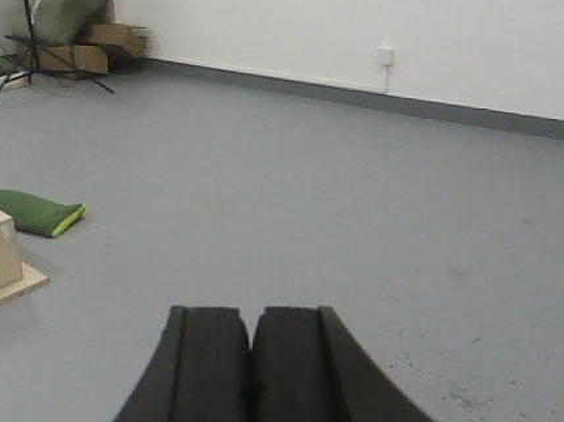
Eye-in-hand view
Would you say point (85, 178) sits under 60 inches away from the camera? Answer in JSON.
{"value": false}
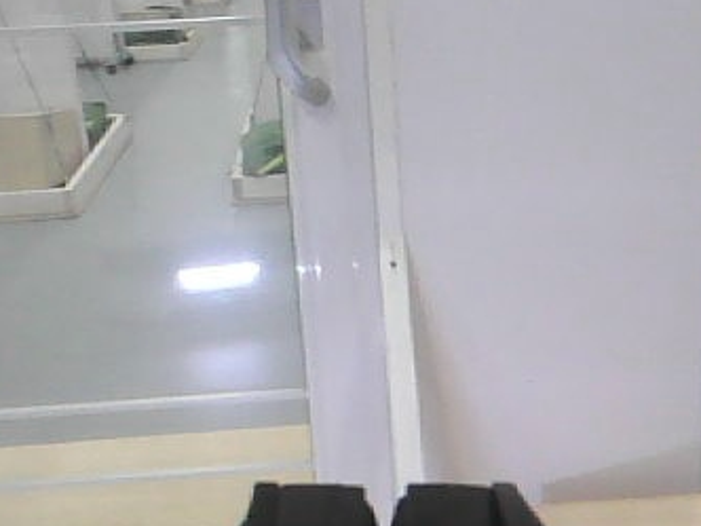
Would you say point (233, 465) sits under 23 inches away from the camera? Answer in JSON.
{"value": false}
